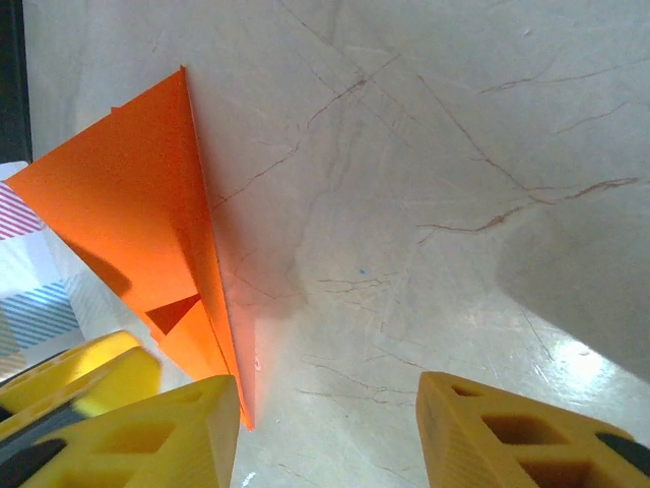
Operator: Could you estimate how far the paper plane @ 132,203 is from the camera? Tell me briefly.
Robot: The camera is 192 mm from the paper plane @ 132,203.
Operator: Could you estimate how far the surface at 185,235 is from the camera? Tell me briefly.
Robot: The camera is 195 mm from the surface at 185,235.
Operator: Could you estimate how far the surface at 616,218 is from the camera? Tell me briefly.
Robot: The camera is 81 mm from the surface at 616,218.
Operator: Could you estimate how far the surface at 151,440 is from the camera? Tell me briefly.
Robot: The camera is 73 mm from the surface at 151,440.
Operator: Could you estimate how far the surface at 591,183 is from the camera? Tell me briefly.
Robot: The camera is 83 mm from the surface at 591,183.
